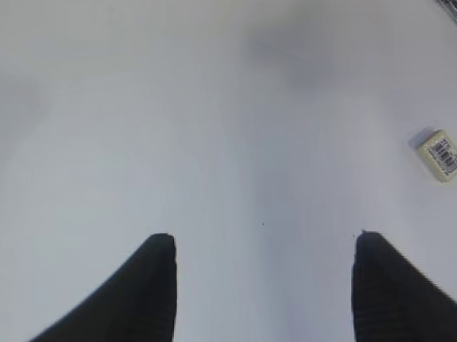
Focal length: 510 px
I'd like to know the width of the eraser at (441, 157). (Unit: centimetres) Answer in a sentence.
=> The true width of the eraser at (441, 157) is 3 centimetres.
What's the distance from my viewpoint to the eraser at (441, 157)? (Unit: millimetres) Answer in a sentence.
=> The camera is separated from the eraser at (441, 157) by 363 millimetres.
